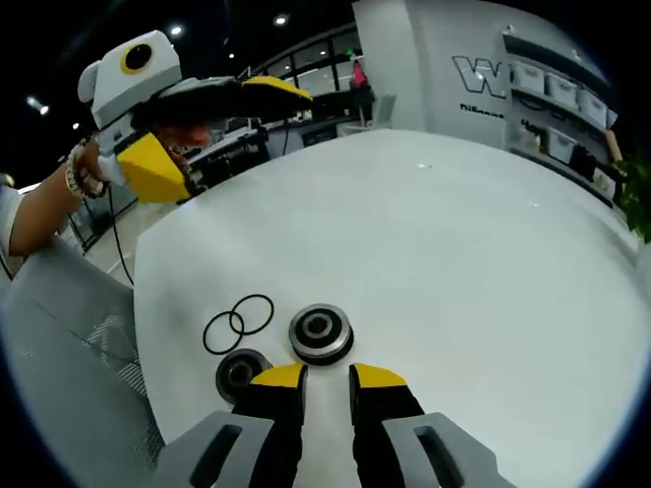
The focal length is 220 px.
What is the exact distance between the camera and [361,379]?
3.39 inches

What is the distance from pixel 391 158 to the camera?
493mm

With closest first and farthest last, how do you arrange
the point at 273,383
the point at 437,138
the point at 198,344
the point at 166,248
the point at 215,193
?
the point at 273,383 → the point at 198,344 → the point at 166,248 → the point at 215,193 → the point at 437,138

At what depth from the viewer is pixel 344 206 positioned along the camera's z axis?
30.8 cm

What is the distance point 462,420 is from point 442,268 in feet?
0.459

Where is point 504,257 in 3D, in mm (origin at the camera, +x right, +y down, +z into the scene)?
(197, -2, 185)

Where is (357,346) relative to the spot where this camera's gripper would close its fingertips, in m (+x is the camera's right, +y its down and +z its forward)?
(0.016, 0.001, 0.020)

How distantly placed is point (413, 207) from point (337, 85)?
11.518 feet

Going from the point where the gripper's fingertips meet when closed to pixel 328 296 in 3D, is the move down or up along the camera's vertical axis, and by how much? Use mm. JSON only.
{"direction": "up", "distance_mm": 29}

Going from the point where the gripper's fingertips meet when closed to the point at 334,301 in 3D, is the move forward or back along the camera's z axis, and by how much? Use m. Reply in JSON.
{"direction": "forward", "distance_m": 0.055}

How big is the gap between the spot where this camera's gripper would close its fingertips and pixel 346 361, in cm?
1.7

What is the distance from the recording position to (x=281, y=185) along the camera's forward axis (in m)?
0.419

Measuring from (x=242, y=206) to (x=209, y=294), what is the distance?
0.702 ft

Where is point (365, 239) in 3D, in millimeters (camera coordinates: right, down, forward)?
(41, -22, 240)

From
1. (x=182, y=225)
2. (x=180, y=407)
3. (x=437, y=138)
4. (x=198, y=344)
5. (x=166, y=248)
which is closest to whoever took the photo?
(x=180, y=407)

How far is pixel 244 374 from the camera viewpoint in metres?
0.116

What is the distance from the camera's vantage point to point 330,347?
12.9 cm

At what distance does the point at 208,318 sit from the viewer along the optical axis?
0.589 feet

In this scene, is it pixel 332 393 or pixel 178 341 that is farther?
pixel 178 341

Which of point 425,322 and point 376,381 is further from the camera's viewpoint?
point 425,322

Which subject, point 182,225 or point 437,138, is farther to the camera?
point 437,138

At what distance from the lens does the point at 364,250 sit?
0.226m

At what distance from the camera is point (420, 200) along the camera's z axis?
0.297 m

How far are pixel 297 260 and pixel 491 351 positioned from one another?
20.3 centimetres

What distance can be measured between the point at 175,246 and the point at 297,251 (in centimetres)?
23.8

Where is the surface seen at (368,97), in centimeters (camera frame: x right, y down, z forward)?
(44.1, -179.7, 187.1)

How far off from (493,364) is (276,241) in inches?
10.21
